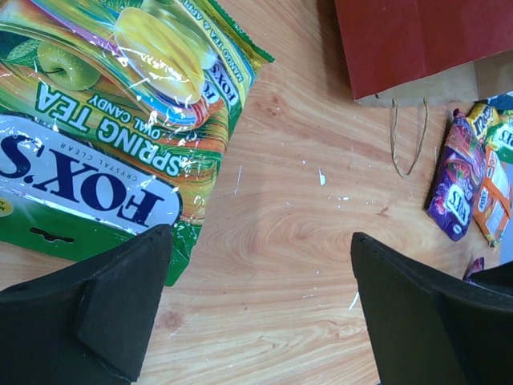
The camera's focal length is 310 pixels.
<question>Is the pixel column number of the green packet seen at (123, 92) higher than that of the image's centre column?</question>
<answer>No</answer>
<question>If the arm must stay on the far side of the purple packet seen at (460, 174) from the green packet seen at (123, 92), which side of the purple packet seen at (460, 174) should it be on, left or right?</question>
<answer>Right</answer>
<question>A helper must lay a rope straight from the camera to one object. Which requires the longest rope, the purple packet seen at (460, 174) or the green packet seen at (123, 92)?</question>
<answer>The purple packet</answer>
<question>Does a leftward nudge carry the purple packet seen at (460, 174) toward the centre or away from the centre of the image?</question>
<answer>Toward the centre</answer>
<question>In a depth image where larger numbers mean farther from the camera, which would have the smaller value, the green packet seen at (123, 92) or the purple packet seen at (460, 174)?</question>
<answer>The green packet</answer>
